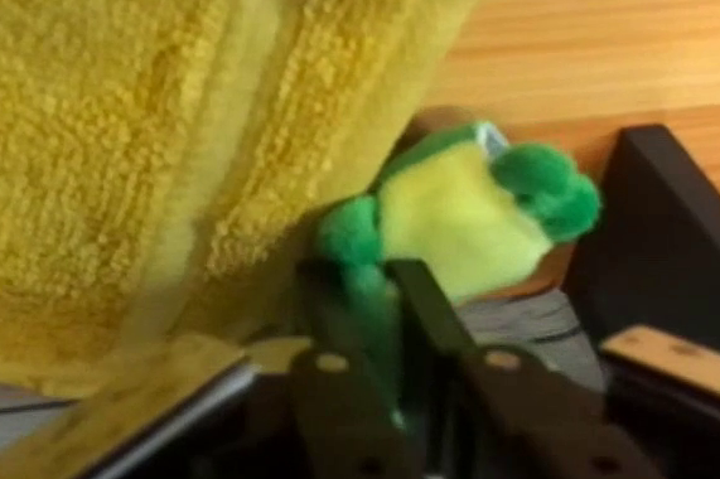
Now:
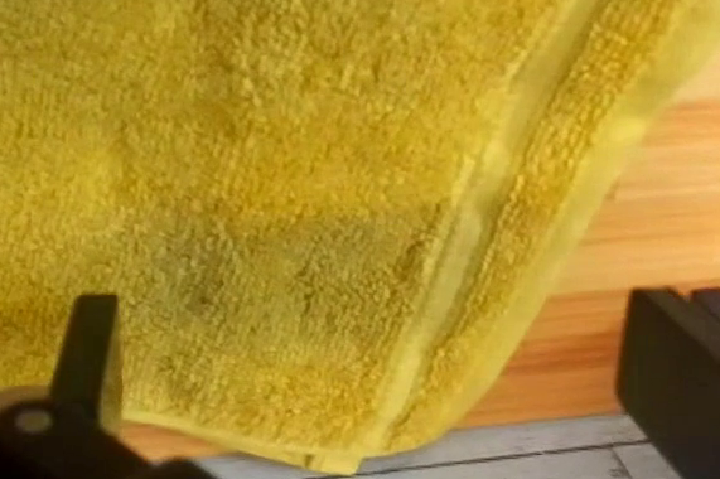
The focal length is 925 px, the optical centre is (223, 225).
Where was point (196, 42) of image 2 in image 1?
out of view
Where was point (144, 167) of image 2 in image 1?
out of view
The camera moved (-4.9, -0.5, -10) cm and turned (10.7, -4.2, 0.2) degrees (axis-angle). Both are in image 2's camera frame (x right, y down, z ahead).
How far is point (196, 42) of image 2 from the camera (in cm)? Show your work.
In image 1: out of view, so can't triangulate
Depth by eye ≈ 20.8 cm
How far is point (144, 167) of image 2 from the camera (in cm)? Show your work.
In image 1: out of view, so can't triangulate
Depth by eye ≈ 22.5 cm
